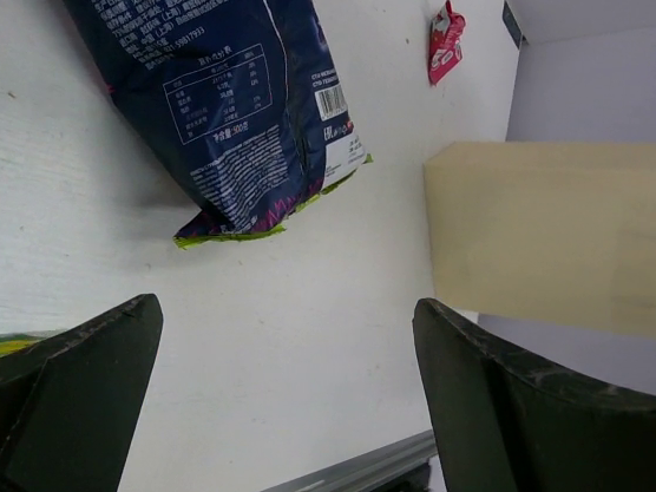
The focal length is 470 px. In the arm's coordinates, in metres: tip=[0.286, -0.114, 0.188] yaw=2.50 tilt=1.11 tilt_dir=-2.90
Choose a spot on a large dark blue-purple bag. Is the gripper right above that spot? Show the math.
Large dark blue-purple bag: pixel (211, 56)
Spot straight below the gripper: (49, 261)
Offset right in the picture ≈ 0.054 m
Offset up in the picture ≈ 0.108 m
Picture right, in the arm's axes = (cos(yaw), sin(yaw)) = (cos(2.50), sin(2.50)) = (-0.801, 0.598)
Picture up, in the arm's axes = (-sin(yaw), cos(yaw)) = (-0.598, -0.801)
Move = offset right × picture right + offset up × picture up = 0.054 × (-0.801, 0.598) + 0.108 × (-0.598, -0.801) = (-0.108, -0.054) m
Goal = tip + move = (0.286, -0.114) + (-0.108, -0.054) = (0.178, -0.168) m
Distance to move = √((-0.108)² + (-0.054)²) = 0.121 m
Lined up (within 0.02 m)? 0.121 ≥ 0.02, so no
